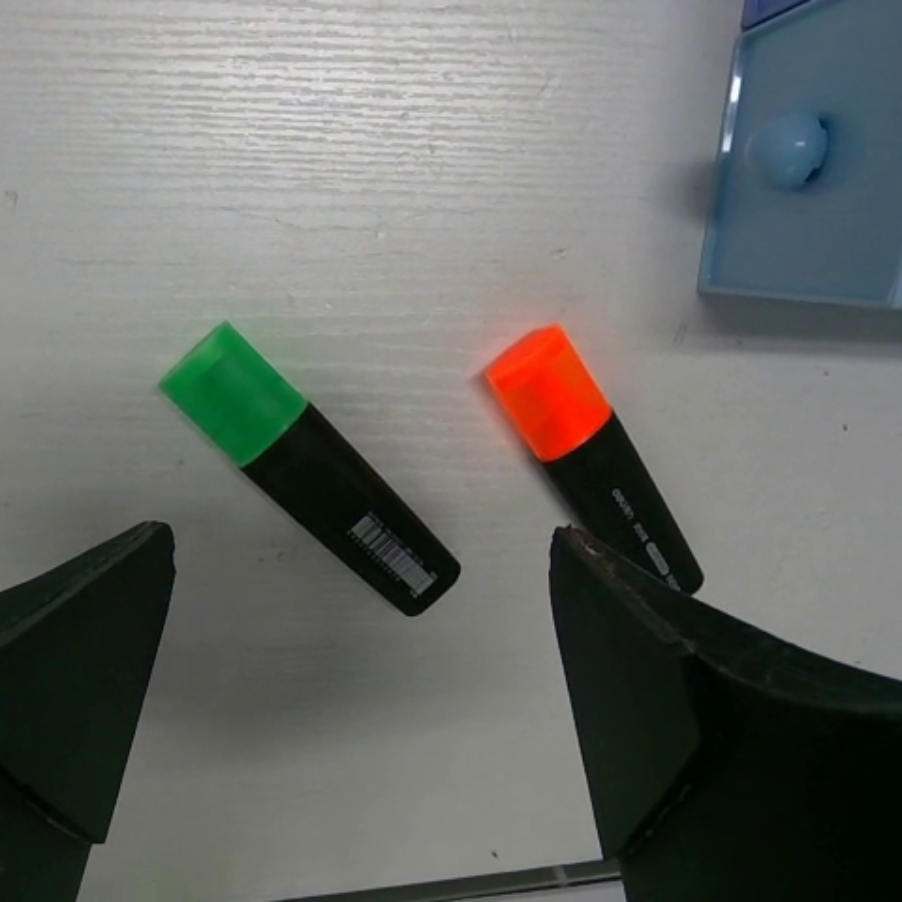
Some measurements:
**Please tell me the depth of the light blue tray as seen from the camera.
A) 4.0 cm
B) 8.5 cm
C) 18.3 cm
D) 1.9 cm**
C

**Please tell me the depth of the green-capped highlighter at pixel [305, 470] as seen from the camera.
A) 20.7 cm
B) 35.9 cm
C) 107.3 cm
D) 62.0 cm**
A

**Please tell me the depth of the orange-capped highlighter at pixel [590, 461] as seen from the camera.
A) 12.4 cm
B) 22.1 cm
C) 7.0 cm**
B

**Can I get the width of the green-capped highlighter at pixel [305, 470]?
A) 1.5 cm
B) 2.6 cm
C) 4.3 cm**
B

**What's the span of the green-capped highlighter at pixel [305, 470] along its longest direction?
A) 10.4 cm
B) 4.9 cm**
A

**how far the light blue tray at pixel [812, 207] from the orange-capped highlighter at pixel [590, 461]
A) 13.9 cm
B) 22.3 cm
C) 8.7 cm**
C

